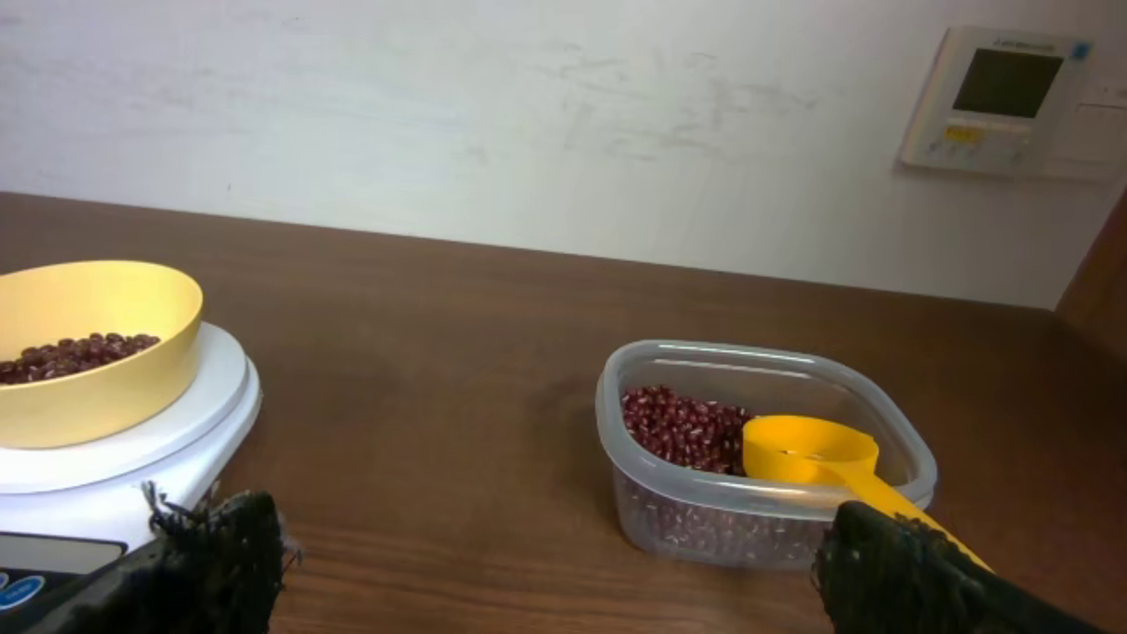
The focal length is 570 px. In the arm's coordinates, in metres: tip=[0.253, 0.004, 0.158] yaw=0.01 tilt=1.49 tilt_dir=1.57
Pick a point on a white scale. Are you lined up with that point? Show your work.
White scale: pixel (76, 511)
Spot straight below the gripper: below the image
Error right in the image ≈ -0.207 m
Error up in the image ≈ 0.114 m
Image right, in the arm's axes = (cos(yaw), sin(yaw)) = (cos(0.01), sin(0.01)) = (1.000, 0.010)
Image up, in the arm's axes = (-sin(yaw), cos(yaw)) = (-0.010, 1.000)
Move = error right × image right + error up × image up = -0.207 × (1.000, 0.010) + 0.114 × (-0.010, 1.000) = (-0.208, 0.112) m
New position = tip + move = (0.253, 0.004) + (-0.208, 0.112) = (0.045, 0.116) m
Length of the move = √((-0.208)² + 0.112²) = 0.236 m
Lined up (within 0.02 m)? 0.236 ≥ 0.02, so no
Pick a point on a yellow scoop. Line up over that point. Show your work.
Yellow scoop: pixel (803, 464)
Spot straight below the gripper: below the image
Error right in the image ≈ 0.125 m
Error up in the image ≈ 0.137 m
Image right, in the arm's axes = (cos(yaw), sin(yaw)) = (cos(0.01), sin(0.01)) = (1.000, 0.010)
Image up, in the arm's axes = (-sin(yaw), cos(yaw)) = (-0.010, 1.000)
Move = error right × image right + error up × image up = 0.125 × (1.000, 0.010) + 0.137 × (-0.010, 1.000) = (0.124, 0.138) m
New position = tip + move = (0.253, 0.004) + (0.124, 0.138) = (0.377, 0.142) m
Length of the move = √(0.124² + 0.138²) = 0.186 m
Lined up already (within 0.02 m)? 0.186 ≥ 0.02, so no
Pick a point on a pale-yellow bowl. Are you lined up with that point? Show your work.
Pale-yellow bowl: pixel (73, 300)
Spot straight below the gripper: below the image
Error right in the image ≈ -0.269 m
Error up in the image ≈ 0.217 m
Image right, in the arm's axes = (cos(yaw), sin(yaw)) = (cos(0.01), sin(0.01)) = (1.000, 0.010)
Image up, in the arm's axes = (-sin(yaw), cos(yaw)) = (-0.010, 1.000)
Move = error right × image right + error up × image up = -0.269 × (1.000, 0.010) + 0.217 × (-0.010, 1.000) = (-0.271, 0.214) m
New position = tip + move = (0.253, 0.004) + (-0.271, 0.214) = (-0.018, 0.218) m
Length of the move = √((-0.271)² + 0.214²) = 0.345 m
Lined up (within 0.02 m)? 0.345 ≥ 0.02, so no
